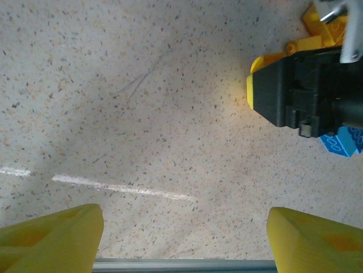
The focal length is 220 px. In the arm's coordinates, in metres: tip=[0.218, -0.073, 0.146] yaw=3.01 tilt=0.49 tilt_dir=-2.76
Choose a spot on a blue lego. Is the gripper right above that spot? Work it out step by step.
Blue lego: at (340, 142)
Spot straight below the gripper: (125, 141)
Error right in the image ~ 0.280 m
Error up in the image ~ -0.024 m
Image right, in the arm's axes = (cos(yaw), sin(yaw)) = (cos(3.01), sin(3.01)) = (-0.991, 0.131)
Image up, in the arm's axes = (-sin(yaw), cos(yaw)) = (-0.131, -0.991)
Move = error right * image right + error up * image up = 0.280 * (-0.991, 0.131) + (-0.024) * (-0.131, -0.991) = (-0.274, 0.060) m
New position = tip + move = (0.218, -0.073) + (-0.274, 0.060) = (-0.056, -0.013) m
Length of the move = sqrt((-0.274)**2 + 0.060**2) = 0.280 m
Lined up (within 0.02 m)? 0.280 >= 0.02, so no
